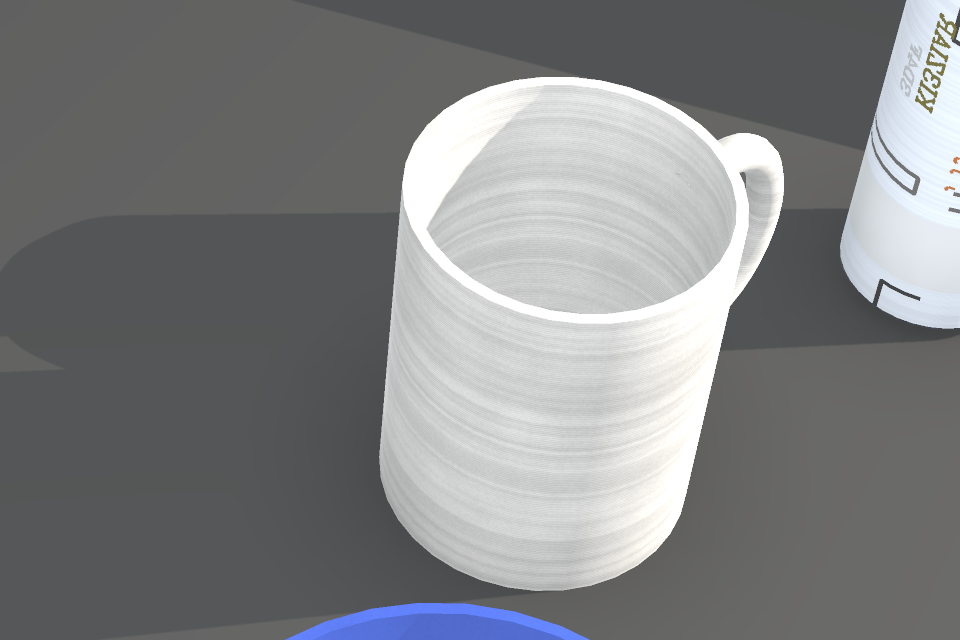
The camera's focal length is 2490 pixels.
quick check: the spot at (778, 455) or the mug at pixel (545, 395) closer to cam?

The mug at pixel (545, 395)

Which of these two is further from the camera: the spot at (507, 437), the spot at (18, 137)?

The spot at (18, 137)

Depth of the spot at (666, 159) from the viewer?

24.6 inches

Find the depth of the spot at (567, 113).

24.6 inches

What's the camera's distance to the spot at (322, 418)?

26.5 inches

